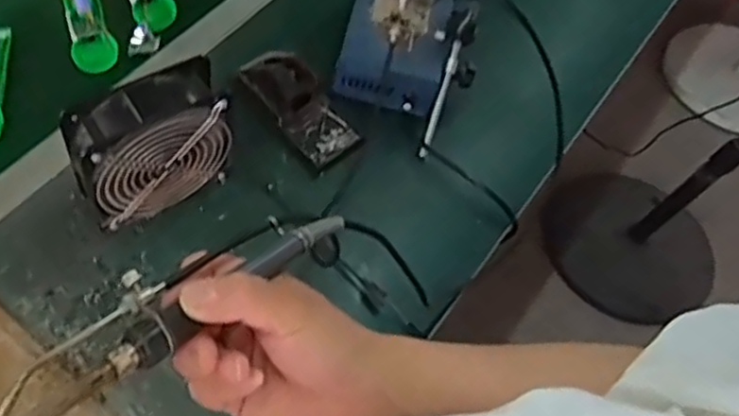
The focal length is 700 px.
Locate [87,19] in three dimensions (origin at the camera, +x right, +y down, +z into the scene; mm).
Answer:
(-318, -214, 738)

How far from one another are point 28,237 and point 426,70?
436mm

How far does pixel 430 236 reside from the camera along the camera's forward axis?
769 mm

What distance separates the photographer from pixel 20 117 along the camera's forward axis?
1.271 metres

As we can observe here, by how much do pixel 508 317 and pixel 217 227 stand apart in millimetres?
872

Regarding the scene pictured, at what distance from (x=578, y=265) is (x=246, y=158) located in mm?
915

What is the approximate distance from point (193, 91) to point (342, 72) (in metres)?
0.205

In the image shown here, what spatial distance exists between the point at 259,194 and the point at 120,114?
19.2cm

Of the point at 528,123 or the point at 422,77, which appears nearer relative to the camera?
the point at 422,77

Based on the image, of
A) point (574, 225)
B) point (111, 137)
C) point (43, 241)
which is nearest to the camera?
point (111, 137)

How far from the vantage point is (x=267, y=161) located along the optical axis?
29.04 inches

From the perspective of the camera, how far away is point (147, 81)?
1.912 feet

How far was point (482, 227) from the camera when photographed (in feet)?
2.491

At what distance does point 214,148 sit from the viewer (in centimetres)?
64.3

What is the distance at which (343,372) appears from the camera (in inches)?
13.09

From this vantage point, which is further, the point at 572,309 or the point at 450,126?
the point at 572,309

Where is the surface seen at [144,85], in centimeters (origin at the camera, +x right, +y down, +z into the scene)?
(-19.7, -10.7, 58.2)

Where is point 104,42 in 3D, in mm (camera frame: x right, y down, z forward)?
(-297, -186, 737)

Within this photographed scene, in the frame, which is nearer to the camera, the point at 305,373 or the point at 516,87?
the point at 305,373

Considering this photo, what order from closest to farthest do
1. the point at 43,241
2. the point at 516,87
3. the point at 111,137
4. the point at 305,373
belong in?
the point at 305,373, the point at 111,137, the point at 43,241, the point at 516,87

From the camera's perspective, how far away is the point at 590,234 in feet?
4.732

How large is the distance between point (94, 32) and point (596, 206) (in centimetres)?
105.1

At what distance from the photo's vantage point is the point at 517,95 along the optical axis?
0.895 meters
